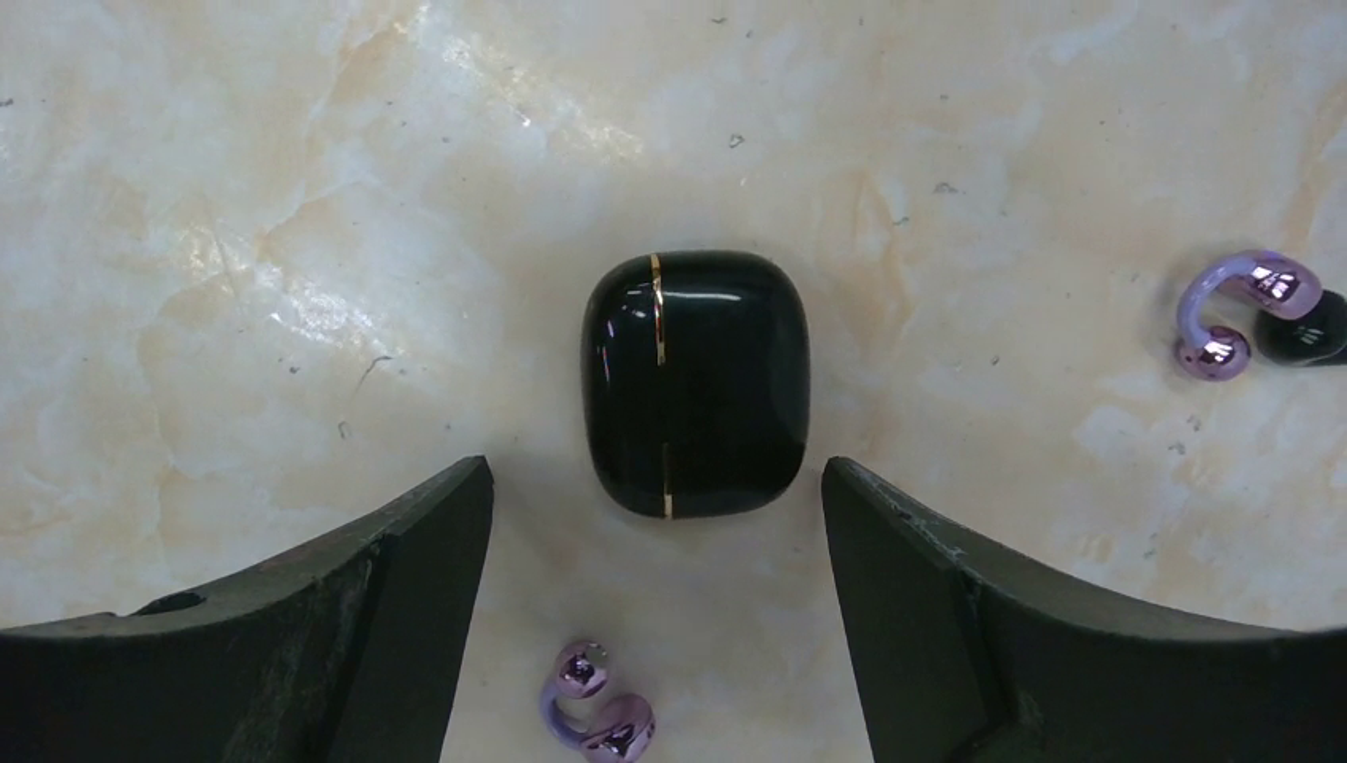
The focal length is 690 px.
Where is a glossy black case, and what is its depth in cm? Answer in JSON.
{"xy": [696, 382], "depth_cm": 12.8}
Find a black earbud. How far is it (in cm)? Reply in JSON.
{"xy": [1309, 328], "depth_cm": 14.9}
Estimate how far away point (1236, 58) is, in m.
0.14
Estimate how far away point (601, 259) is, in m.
0.14
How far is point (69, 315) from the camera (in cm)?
13.7
